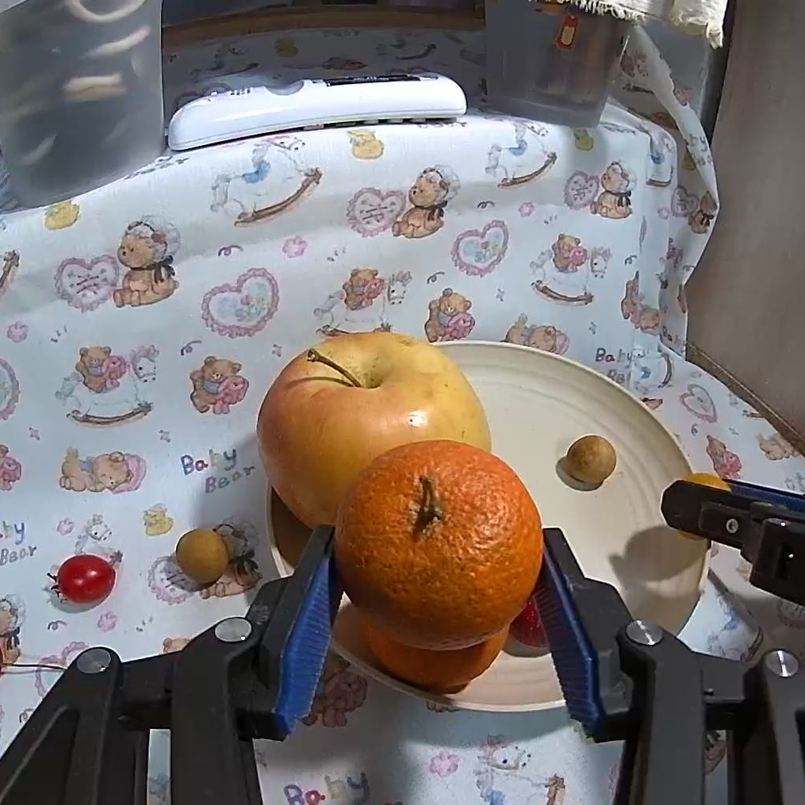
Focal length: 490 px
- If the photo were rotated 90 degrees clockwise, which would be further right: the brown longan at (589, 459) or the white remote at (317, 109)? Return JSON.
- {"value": "the white remote"}
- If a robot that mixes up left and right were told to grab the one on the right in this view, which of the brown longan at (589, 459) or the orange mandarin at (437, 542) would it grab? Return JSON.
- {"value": "the orange mandarin"}
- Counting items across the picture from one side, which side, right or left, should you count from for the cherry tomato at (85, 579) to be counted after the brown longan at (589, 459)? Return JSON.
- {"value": "right"}
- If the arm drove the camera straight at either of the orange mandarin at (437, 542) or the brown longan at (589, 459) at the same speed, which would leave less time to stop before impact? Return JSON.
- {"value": "the orange mandarin"}
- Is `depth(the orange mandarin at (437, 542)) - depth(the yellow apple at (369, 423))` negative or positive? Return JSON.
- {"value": "negative"}
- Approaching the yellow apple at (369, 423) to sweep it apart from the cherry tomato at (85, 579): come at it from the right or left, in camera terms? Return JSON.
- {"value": "left"}
